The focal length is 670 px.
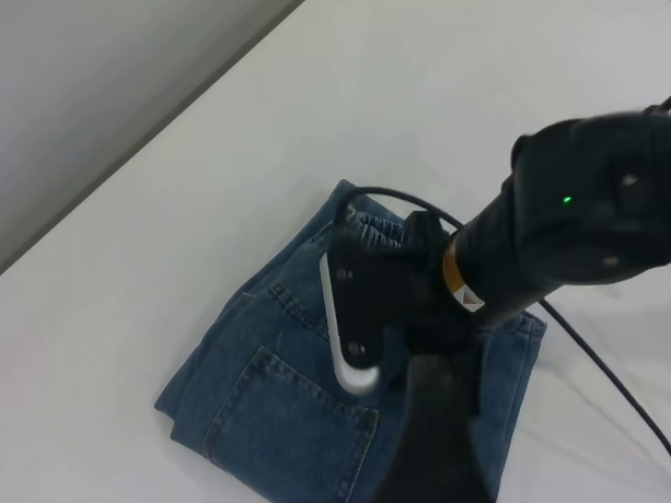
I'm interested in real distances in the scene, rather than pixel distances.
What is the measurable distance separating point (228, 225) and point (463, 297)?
0.312 m

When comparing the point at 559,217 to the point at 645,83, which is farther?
the point at 645,83

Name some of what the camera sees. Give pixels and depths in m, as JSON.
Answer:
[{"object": "pants", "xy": [270, 413], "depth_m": 0.538}]

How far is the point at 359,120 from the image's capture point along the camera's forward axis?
690 mm

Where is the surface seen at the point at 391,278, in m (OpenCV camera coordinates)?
(0.033, 0.016, 0.399)

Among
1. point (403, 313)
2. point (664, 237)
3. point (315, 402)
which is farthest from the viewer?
point (315, 402)

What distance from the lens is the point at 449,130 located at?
0.689m

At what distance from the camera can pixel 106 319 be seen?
0.603 m

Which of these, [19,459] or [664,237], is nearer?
[664,237]

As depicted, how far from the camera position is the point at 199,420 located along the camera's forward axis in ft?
1.794

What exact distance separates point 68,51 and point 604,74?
21.07 inches

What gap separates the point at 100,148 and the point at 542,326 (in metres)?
0.474

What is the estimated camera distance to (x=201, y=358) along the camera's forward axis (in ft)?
1.885

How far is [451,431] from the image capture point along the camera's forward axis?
0.098 metres

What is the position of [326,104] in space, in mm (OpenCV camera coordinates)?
(-9, -153, 697)

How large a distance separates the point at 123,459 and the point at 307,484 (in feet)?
0.515

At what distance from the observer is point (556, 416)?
58.1 centimetres

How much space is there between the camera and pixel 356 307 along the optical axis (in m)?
0.391
